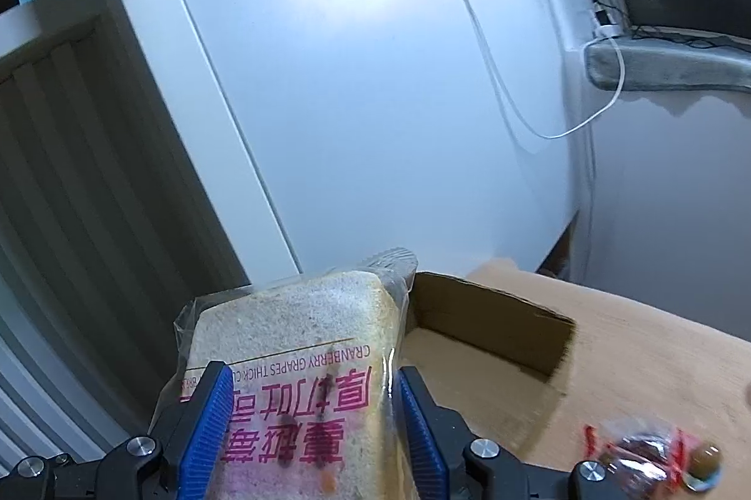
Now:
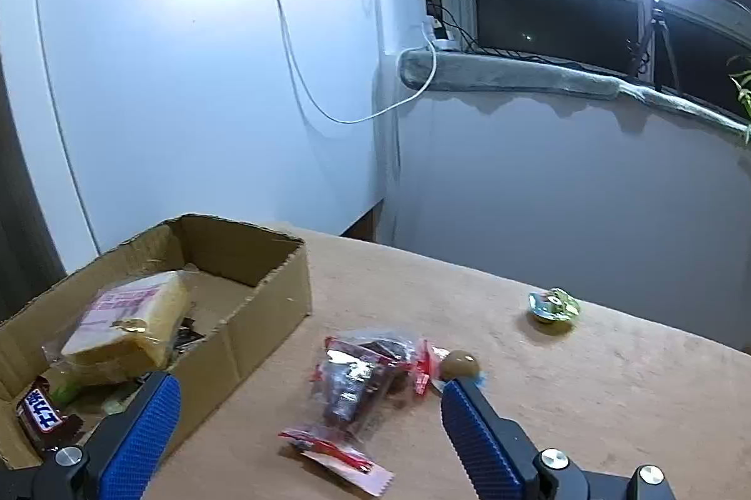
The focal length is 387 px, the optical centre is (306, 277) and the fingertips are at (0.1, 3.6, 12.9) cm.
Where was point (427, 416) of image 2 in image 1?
out of view
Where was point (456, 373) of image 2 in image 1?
[703, 466]
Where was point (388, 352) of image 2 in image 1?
[656, 456]
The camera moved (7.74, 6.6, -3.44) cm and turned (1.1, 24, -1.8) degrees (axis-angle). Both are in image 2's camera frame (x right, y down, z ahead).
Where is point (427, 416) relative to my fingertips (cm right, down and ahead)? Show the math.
In image 1: out of view, so can't triangulate
Depth ≈ 22.8 cm
Right of the camera ≈ 7.7 cm
Down from the camera ≈ 8.9 cm
Offset = (right, down, depth) - fingertips = (7.7, 8.9, 22.8) - (0.1, 3.6, 12.9) = (7.6, 5.3, 9.9) cm
Between the fingers? no
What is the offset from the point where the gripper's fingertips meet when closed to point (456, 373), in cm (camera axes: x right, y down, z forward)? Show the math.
In image 1: (703, 466)
Lens distortion: too large to triangulate
Depth ≈ 23.9 cm
Right of the camera ≈ 10.0 cm
Down from the camera ≈ 6.4 cm
Offset = (right, down, depth) - fingertips = (10.0, 6.4, 23.9) - (0.1, 3.6, 12.9) = (9.9, 2.8, 11.0) cm
Between the fingers? no
